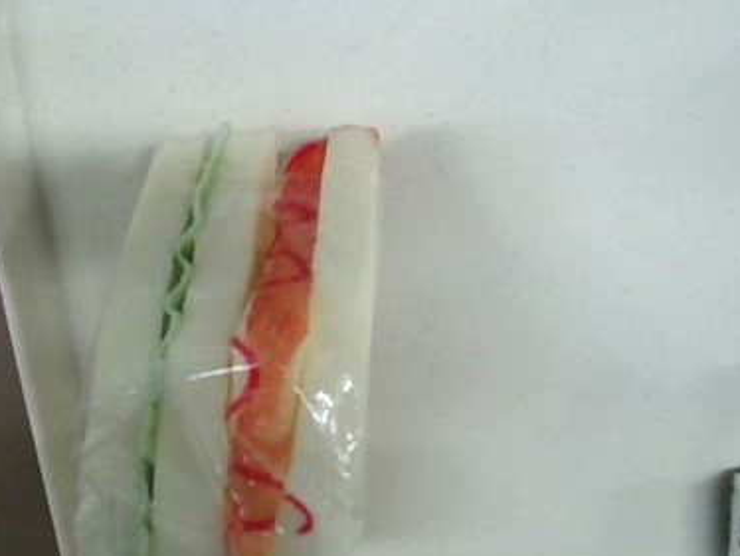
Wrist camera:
Q: Where in the image do you see the sandwich, and how far from the camera (in mm)?
A: (238, 402), 119 mm
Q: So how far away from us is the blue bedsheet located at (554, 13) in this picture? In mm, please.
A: Not in the image
